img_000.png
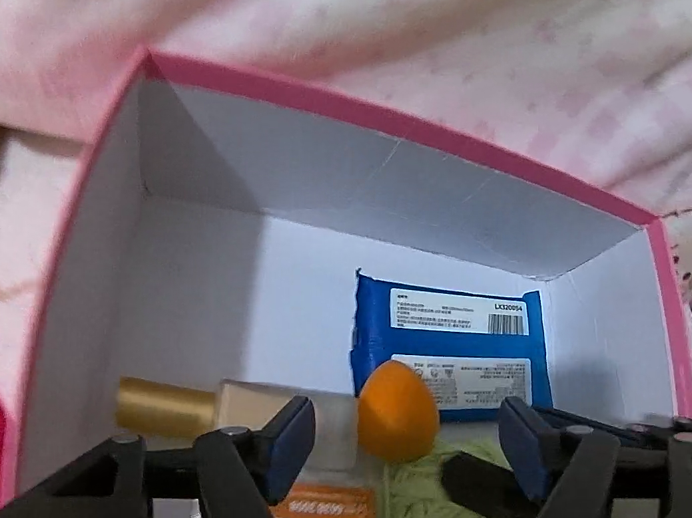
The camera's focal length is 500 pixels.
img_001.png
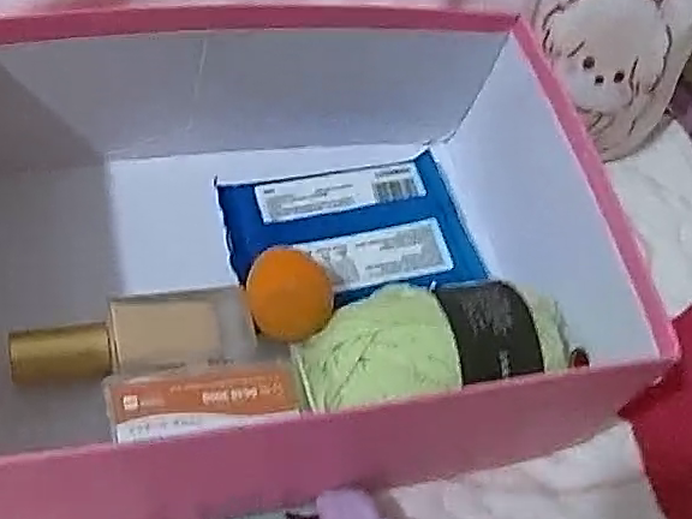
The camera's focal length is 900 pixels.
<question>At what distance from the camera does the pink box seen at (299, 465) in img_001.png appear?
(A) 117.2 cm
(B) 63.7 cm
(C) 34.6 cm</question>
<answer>C</answer>
